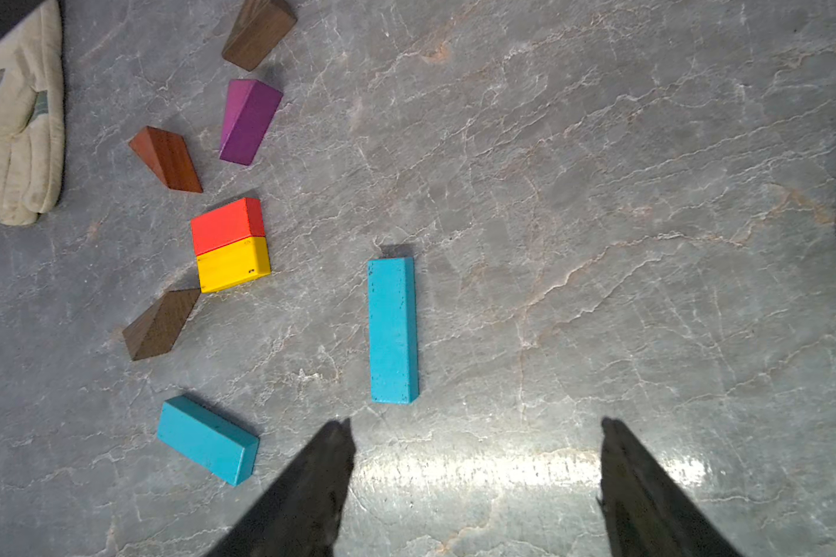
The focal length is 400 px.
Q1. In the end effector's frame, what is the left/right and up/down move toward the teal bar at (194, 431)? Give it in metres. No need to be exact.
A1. It's 0.22 m left and 0.19 m down in the gripper's frame.

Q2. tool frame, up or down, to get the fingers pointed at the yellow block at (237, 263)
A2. Move down.

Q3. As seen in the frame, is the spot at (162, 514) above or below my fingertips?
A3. The spot at (162, 514) appears below the fingertips in the frame.

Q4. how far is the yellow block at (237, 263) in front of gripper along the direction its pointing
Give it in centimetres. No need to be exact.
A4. The yellow block at (237, 263): 20 cm.

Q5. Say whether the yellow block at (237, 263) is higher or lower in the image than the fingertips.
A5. The yellow block at (237, 263) is higher in the image.

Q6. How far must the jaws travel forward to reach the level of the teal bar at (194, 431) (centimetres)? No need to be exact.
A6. 15 cm in the pointing direction.

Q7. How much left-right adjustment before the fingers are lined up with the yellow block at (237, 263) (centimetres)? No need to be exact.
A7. It comes to 18 cm left.

